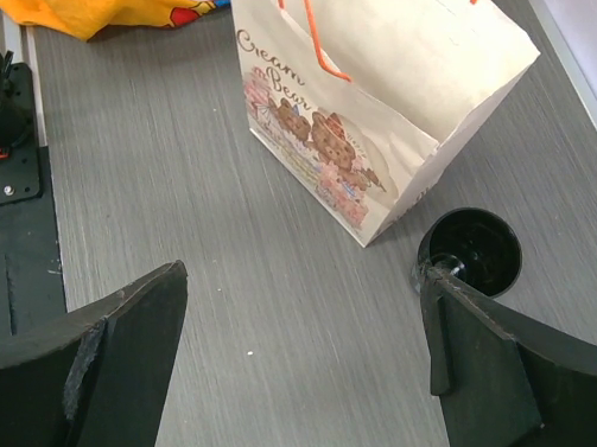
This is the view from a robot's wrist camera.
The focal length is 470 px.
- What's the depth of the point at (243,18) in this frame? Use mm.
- 377 millimetres
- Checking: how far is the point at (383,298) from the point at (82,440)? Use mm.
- 477 millimetres
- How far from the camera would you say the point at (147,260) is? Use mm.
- 552 millimetres
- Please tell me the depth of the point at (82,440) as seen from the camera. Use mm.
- 84 millimetres
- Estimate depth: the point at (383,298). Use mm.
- 538 millimetres
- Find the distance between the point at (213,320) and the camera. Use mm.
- 530 millimetres
